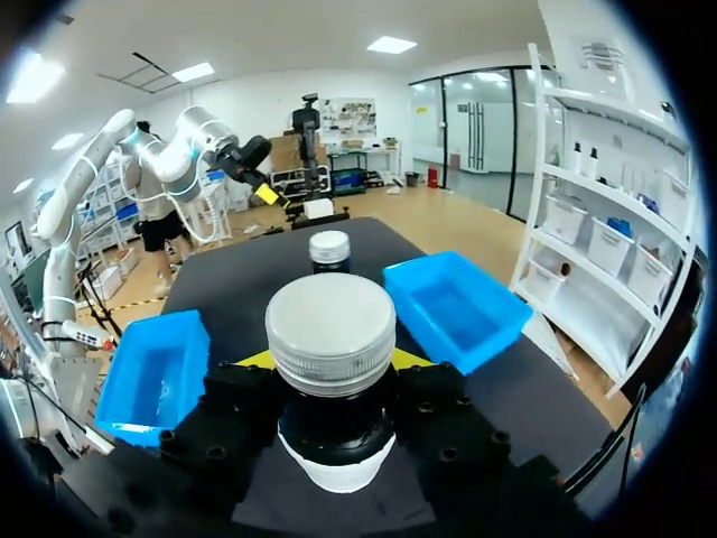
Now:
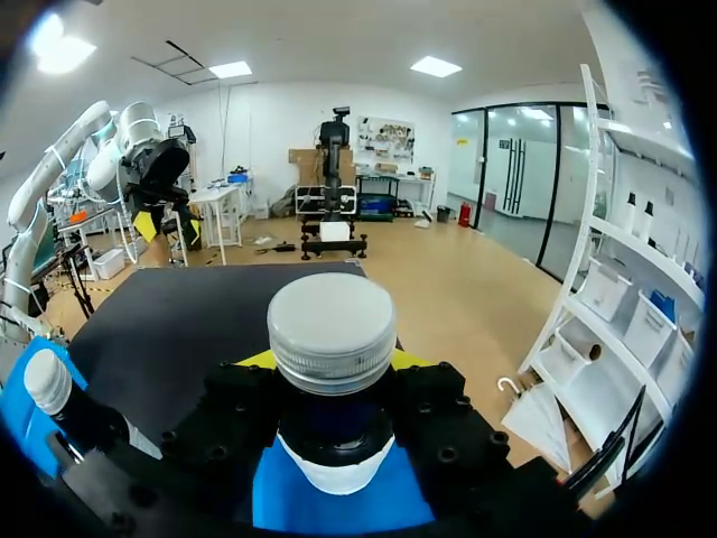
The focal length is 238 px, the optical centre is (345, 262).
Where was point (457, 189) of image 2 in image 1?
[422, 155]
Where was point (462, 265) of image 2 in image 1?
[438, 221]
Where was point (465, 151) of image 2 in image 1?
[426, 118]
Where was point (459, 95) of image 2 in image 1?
[415, 68]
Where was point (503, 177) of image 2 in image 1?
[465, 138]
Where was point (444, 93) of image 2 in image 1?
[400, 67]
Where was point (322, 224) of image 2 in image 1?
[306, 204]
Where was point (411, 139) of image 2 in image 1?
[373, 114]
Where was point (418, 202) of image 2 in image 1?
[386, 171]
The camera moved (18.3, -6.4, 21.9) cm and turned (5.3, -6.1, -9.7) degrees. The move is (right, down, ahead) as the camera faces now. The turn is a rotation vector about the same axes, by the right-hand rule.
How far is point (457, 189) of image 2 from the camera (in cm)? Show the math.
Same point in image 1: (422, 155)
Lens distortion: too large to triangulate
Depth ~ 422.3 cm
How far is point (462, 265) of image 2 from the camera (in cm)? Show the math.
Same point in image 1: (438, 221)
Lens distortion: too large to triangulate
Depth ~ 247.3 cm
